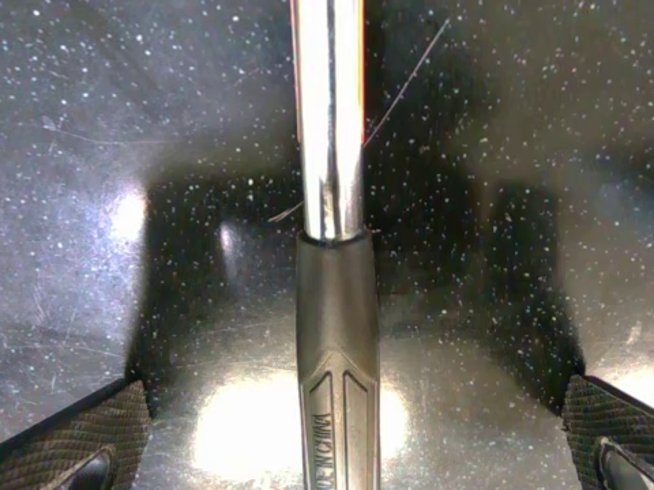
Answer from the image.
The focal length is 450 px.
point-to-point distance pixel x=282, y=134–the desk at x=631, y=164	6.3 cm.
viewer distance to pixel x=282, y=134	7.8 cm.
the desk at x=631, y=164 camera range	7.7 cm.
sensor-to-pixel x=596, y=229 distance	8.2 cm.
range to pixel x=406, y=26	7.1 cm.
depth of pixel x=484, y=373	9.5 cm.
straight-line distance pixel x=412, y=94 to pixel x=596, y=229	4.4 cm.
